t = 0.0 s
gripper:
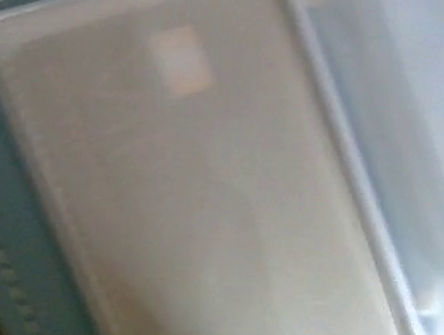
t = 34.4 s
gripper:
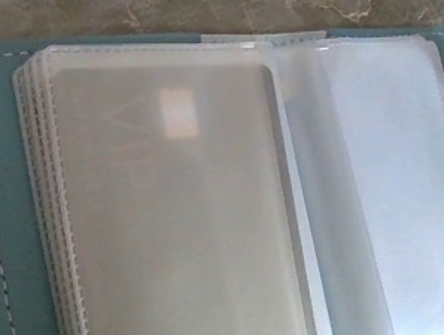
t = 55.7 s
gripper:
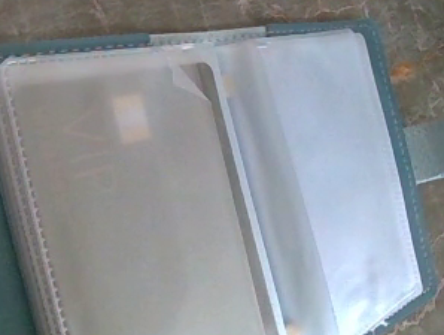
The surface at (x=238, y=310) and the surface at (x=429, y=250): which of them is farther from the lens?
Looking at the surface at (x=238, y=310) and the surface at (x=429, y=250), the one further back is the surface at (x=429, y=250).
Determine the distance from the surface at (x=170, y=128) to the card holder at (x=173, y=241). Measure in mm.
Going straight from the surface at (x=170, y=128) to the card holder at (x=173, y=241) covers 27 mm.
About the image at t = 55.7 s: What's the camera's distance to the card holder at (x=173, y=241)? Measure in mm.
By my estimate, the card holder at (x=173, y=241) is 136 mm from the camera.
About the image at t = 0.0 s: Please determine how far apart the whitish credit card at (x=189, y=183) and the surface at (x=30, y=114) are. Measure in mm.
The Euclidean distance from the whitish credit card at (x=189, y=183) to the surface at (x=30, y=114) measures 28 mm.
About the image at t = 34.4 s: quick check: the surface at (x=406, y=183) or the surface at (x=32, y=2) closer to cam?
When the surface at (x=406, y=183) and the surface at (x=32, y=2) are compared by distance to the camera, the closer is the surface at (x=32, y=2).
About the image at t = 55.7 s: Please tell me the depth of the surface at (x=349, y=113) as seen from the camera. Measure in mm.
The image puts the surface at (x=349, y=113) at a depth of 191 mm.
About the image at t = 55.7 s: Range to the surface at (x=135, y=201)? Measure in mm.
The range from the camera to the surface at (x=135, y=201) is 131 mm.
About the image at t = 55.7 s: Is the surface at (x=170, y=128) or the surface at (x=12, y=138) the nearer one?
Comparing the surface at (x=170, y=128) and the surface at (x=12, y=138), the smaller distance from the camera belongs to the surface at (x=12, y=138).
